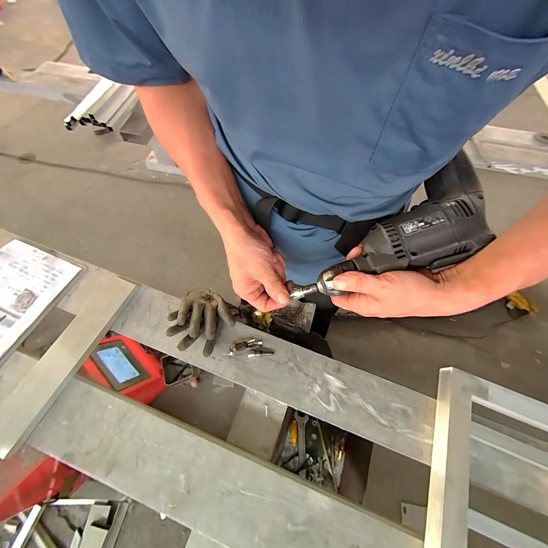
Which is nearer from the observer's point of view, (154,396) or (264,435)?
(264,435)

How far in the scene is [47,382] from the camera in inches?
18.66

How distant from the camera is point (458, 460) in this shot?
1.415ft

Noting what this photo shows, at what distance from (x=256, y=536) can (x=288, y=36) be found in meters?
0.646

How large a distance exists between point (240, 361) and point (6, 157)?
212.7cm

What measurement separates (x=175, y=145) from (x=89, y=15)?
131 mm

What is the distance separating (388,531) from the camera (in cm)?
42.2

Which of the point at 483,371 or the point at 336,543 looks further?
the point at 483,371

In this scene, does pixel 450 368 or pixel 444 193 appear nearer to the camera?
pixel 444 193

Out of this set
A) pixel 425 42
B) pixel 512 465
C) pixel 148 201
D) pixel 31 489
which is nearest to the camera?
pixel 425 42

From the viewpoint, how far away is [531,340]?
1325 mm

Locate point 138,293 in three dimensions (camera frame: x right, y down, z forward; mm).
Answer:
(-322, 46, 584)

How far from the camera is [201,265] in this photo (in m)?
1.374

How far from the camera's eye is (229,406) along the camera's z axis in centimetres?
110.3

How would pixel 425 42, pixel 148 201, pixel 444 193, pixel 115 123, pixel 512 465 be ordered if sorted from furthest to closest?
1. pixel 148 201
2. pixel 115 123
3. pixel 512 465
4. pixel 444 193
5. pixel 425 42

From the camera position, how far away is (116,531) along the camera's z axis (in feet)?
3.002

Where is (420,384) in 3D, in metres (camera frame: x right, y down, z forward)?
(0.677, 0.511, 1.135)

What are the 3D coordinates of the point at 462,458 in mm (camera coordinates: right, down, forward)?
(332, 326, 434)

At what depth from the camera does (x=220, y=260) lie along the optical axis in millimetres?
1372

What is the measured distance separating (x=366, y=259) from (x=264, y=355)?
32.9 cm

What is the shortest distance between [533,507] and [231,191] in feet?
2.529

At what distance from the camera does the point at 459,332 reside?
1.307 m

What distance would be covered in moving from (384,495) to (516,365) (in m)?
0.934
